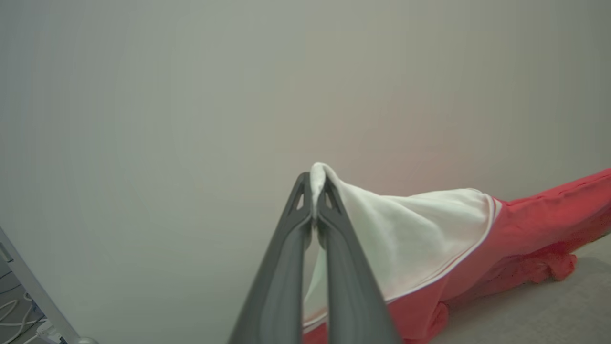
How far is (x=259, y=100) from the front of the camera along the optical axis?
0.301 meters

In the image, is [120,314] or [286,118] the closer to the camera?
[286,118]

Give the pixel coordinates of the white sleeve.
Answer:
(415,234)

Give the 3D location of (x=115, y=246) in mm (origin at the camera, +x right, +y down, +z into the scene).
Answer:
(-294, 127, 348)

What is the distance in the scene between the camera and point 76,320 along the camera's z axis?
1.276ft

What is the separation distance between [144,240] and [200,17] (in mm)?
324

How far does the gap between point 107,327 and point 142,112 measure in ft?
1.350

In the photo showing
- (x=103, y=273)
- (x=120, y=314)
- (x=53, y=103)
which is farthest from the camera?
(x=120, y=314)

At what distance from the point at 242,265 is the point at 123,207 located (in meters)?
0.198

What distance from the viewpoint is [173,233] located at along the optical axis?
0.351m

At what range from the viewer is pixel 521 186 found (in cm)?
39.9

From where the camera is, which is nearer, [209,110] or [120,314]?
[209,110]

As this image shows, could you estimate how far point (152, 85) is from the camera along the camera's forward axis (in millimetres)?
280

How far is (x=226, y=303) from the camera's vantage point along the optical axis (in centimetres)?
40.9

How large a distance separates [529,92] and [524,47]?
0.069 meters

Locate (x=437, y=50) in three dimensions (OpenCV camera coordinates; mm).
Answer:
(175, -150, 305)

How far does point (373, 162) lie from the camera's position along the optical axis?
350 mm

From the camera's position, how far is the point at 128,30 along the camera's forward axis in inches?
10.12
